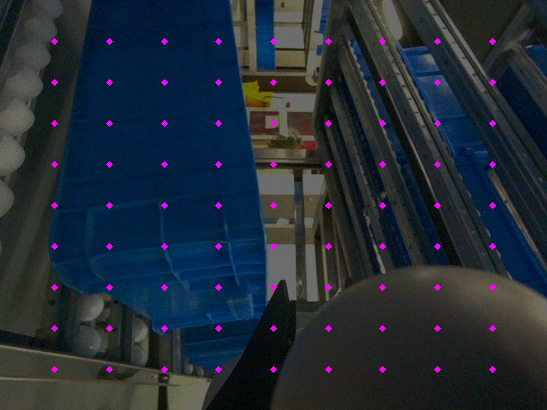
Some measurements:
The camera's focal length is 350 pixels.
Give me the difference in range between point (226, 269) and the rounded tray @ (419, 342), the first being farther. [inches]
9.3 in.
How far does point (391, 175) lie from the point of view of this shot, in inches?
31.5 in.
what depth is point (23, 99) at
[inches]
10.0 in.
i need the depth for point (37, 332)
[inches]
11.6 in.
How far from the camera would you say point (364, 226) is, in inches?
41.0 in.
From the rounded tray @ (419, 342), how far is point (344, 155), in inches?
43.1 in.
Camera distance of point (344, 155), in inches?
44.0 in.
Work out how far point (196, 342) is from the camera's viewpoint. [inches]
25.1 in.
